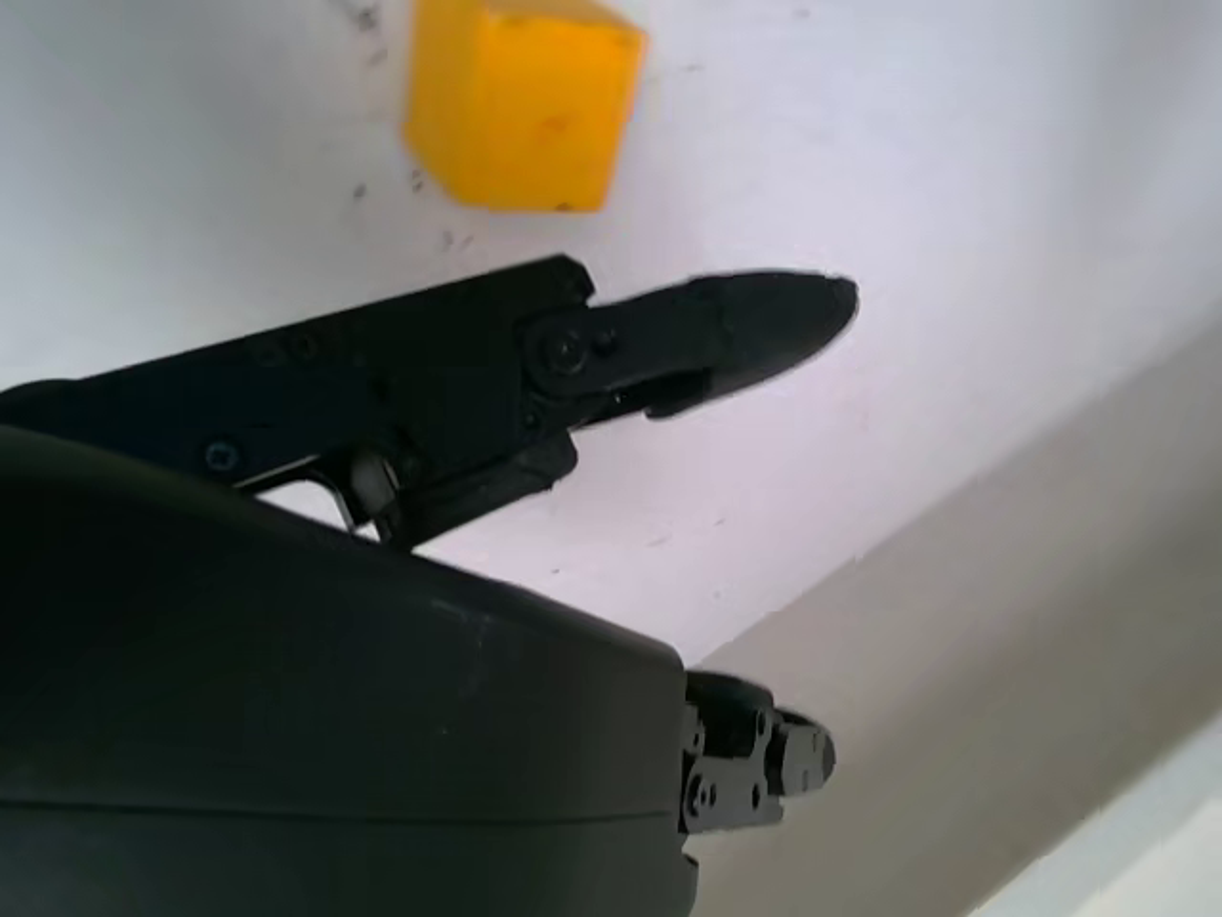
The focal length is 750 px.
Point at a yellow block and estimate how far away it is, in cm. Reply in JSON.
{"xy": [524, 85], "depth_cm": 18.6}
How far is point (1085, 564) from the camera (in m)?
0.628
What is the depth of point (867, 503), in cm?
57.0
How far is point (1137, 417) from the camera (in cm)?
66.7
